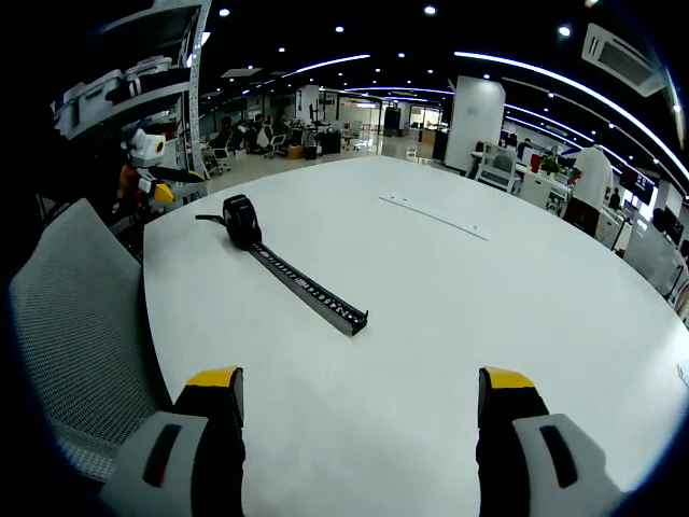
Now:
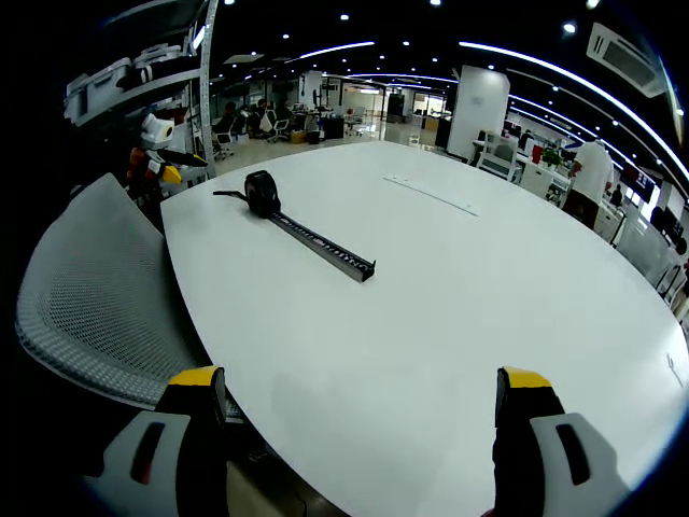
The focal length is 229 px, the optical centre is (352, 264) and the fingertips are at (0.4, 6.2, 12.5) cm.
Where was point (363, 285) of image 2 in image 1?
[352, 340]
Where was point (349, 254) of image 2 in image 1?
[336, 300]
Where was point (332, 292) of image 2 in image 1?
[315, 349]
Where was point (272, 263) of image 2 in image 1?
[248, 308]
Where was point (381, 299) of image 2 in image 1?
[373, 356]
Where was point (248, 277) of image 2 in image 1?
[221, 326]
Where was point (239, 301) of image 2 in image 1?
[210, 355]
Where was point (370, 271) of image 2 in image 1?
[362, 324]
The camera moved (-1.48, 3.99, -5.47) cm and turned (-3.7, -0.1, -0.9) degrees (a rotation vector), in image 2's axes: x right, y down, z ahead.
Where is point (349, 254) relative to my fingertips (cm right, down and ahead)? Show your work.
Same point in image 1: (336, 300)
Lens distortion: small
With the camera's turn undone = (336, 300) rotated by (3.7, 0.1, 0.9) degrees = (336, 285)
Disparity in y = 285 - 254 = 31 px
Pixels from centre = 285 - 264 = 21 px
Depth = (focal length · move down - pixels from centre · move ahead) / disparity = (229 · 3.99 - 21 · (-5.47)) / 31 = (913.71 - (-114.87)) / 31 = 1028.58 / 31 = 33.2 cm
Right of the camera = (x - centre x) · depth / focal length = (349 - 352) · 33.2 / 229 = -0.4 cm
Down from the camera = (y - centre y) · depth / focal length = (254 - 264) · 33.2 / 229 = -1.4 cm
Offset = (right, down, depth) - fingertips = (-0.4, -1.4, 33.2) - (0.4, 6.2, 12.5) = (-0.8, -7.6, 20.7) cm
Is that point where the fingertips would close? no
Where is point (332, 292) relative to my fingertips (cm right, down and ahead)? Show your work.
Same point in image 1: (315, 349)
Lens distortion: too large to triangulate
Depth by eye ≈ 29.4 cm
Right of the camera = (x - centre x) · depth / focal length = (332 - 352) · 29.4 / 229 = -2.6 cm
Down from the camera = (y - centre y) · depth / focal length = (292 - 264) · 29.4 / 229 = 3.6 cm
Offset = (right, down, depth) - fingertips = (-2.6, 3.6, 29.4) - (0.4, 6.2, 12.5) = (-3.0, -2.6, 16.9) cm
Is that point where the fingertips would close? no
